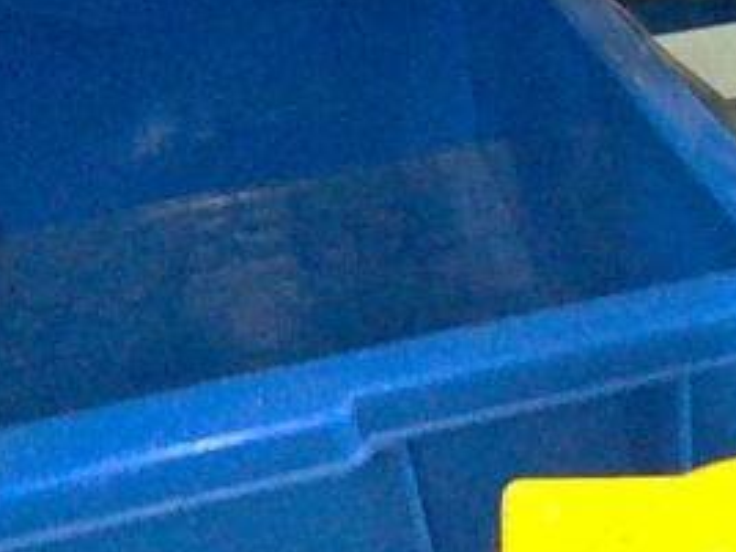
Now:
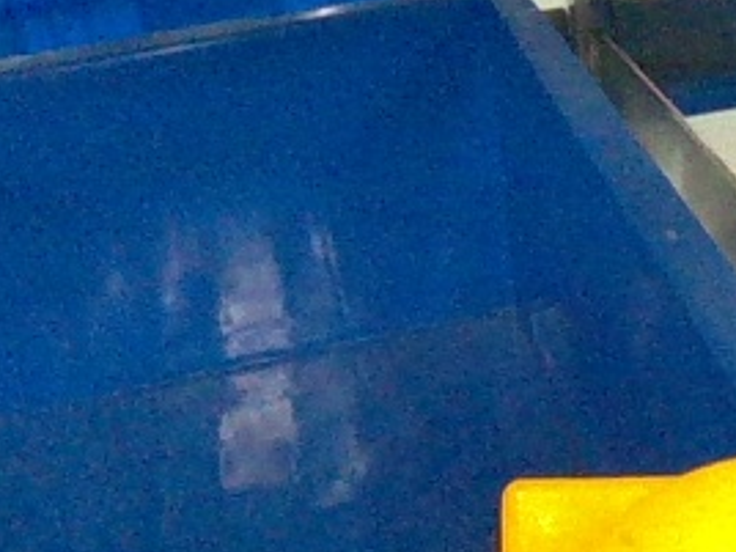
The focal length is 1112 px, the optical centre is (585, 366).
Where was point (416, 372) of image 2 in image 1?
[393, 189]
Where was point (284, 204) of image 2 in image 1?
[285, 49]
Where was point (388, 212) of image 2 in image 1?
[369, 58]
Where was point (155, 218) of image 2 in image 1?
[181, 58]
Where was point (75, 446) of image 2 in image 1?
[116, 246]
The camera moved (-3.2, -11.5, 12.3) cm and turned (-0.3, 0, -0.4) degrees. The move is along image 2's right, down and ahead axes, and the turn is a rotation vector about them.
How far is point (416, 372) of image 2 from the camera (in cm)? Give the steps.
Same point in image 1: (393, 189)
Lens distortion: small
Without the rotation = (393, 189) rotated by (0.3, 0, 0.4) degrees = (394, 182)
Shift in y = 182 - 372 = -190 px
Pixels from centre = 182 - 366 = -184 px
Depth = (focal length * move down - pixels from centre * move ahead) / shift = (1112 * (-11.5) - (-184) * 12.3) / (-190) = (-12788 - (-2263.2)) / (-190) = -10524.8 / (-190) = 55.4 cm
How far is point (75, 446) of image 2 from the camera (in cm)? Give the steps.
Same point in image 1: (116, 246)
Lens distortion: small
Without the rotation = (116, 246) rotated by (0.3, 0, 0.4) degrees = (117, 237)
Shift in y = 237 - 446 = -209 px
Pixels from centre = 237 - 366 = -129 px
Depth = (focal length * move down - pixels from centre * move ahead) / shift = (1112 * (-11.5) - (-129) * 12.3) / (-209) = (-12788 - (-1586.7)) / (-209) = -11201.3 / (-209) = 53.6 cm
